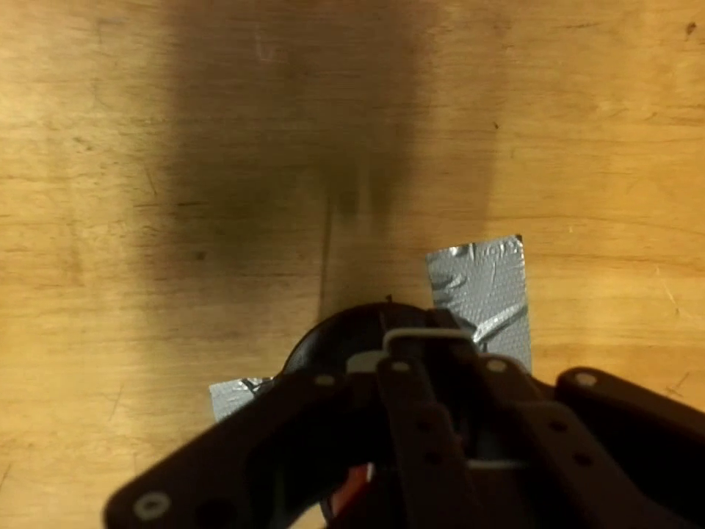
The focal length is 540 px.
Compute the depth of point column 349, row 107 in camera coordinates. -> About 0.240m.
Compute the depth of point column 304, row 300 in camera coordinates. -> About 0.258m.
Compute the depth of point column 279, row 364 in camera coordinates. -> About 0.263m.
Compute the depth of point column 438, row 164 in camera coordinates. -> About 0.253m.
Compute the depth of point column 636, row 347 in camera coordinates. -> About 0.297m.
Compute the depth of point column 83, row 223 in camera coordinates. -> About 0.231m.
